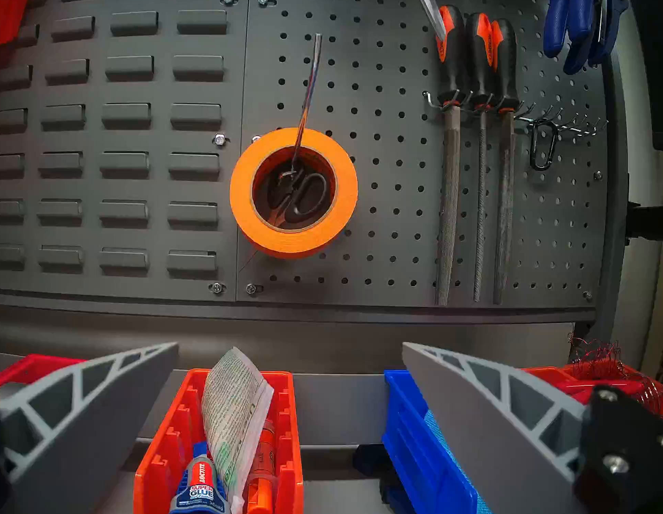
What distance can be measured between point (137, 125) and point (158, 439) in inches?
11.38

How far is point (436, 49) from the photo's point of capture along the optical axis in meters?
0.347

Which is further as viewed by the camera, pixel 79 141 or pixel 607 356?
pixel 607 356

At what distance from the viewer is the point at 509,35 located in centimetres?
33.3

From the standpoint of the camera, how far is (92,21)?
0.281 metres

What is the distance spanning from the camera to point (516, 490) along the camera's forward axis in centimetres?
6.4

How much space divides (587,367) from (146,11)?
0.650 meters

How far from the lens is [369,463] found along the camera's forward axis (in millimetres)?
402

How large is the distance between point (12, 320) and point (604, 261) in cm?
83.7

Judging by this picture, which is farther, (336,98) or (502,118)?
(502,118)

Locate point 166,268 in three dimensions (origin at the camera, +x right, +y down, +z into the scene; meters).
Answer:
(-0.169, 0.012, 0.325)

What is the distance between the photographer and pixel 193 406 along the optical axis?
11.09 inches

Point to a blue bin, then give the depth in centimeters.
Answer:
[441,466], 22.7 centimeters

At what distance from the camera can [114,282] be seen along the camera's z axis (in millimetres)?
317

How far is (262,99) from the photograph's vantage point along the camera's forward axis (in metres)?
0.324

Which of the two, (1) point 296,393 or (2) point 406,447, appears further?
(1) point 296,393

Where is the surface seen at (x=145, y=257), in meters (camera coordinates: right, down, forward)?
(-0.190, 0.001, 0.319)

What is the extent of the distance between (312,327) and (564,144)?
397 millimetres
